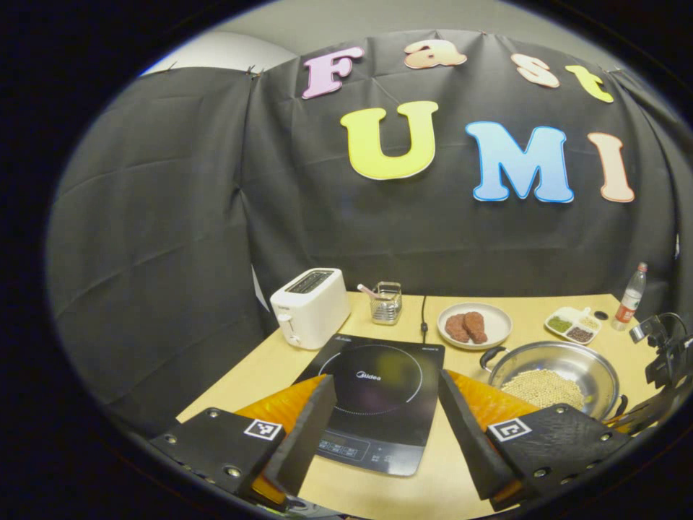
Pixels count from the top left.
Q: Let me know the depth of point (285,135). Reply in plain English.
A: About 853 mm.
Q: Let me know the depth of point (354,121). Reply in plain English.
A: About 718 mm.
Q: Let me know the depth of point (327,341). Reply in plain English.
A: About 556 mm.
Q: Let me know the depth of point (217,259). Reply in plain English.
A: About 872 mm.
